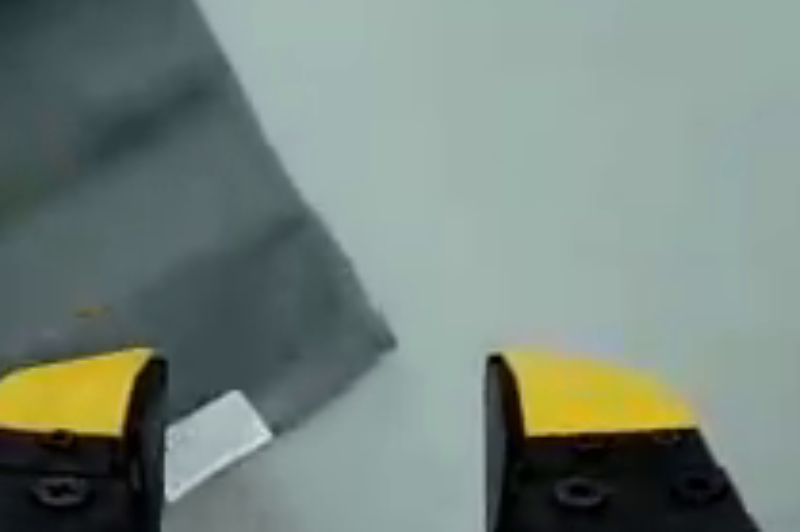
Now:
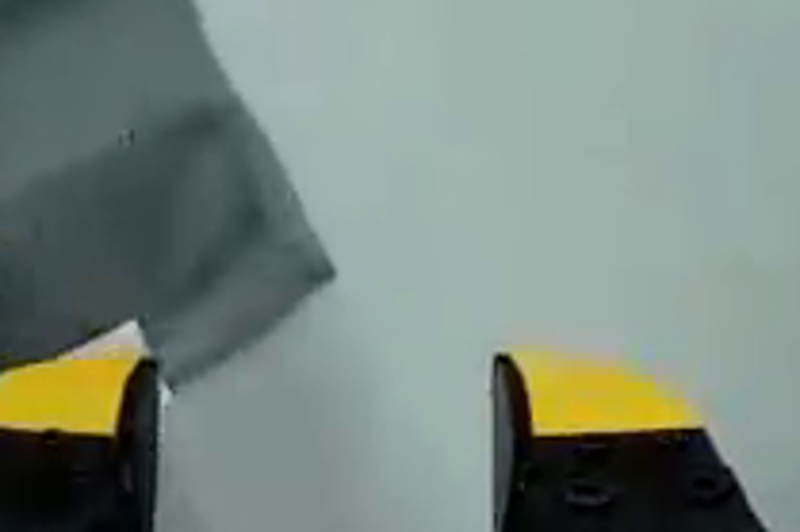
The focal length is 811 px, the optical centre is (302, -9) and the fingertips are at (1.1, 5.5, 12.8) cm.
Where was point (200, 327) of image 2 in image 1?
[287, 393]
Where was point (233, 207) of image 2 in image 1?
[310, 297]
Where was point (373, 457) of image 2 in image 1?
[432, 490]
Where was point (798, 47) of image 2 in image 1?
[785, 118]
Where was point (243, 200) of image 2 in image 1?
[319, 291]
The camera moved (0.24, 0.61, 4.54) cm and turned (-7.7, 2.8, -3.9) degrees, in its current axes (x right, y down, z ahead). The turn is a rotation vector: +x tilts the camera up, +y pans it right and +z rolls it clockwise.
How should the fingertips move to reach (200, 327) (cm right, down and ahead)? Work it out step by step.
Same point in image 1: (287, 393)
Lens distortion: too large to triangulate
Estimated depth ≈ 17.5 cm
Right of the camera ≈ -2.4 cm
Down from the camera ≈ 7.8 cm
Offset = (right, down, depth) - fingertips = (-2.4, 7.8, 17.5) - (1.1, 5.5, 12.8) = (-3.5, 2.3, 4.7) cm
Between the fingers? no
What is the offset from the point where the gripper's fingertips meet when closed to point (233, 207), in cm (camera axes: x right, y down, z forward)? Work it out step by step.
Same point in image 1: (310, 297)
Lens distortion: too large to triangulate
Estimated depth ≈ 18.9 cm
Right of the camera ≈ -1.7 cm
Down from the camera ≈ 5.2 cm
Offset = (right, down, depth) - fingertips = (-1.7, 5.2, 18.9) - (1.1, 5.5, 12.8) = (-2.8, -0.3, 6.1) cm
Between the fingers? no
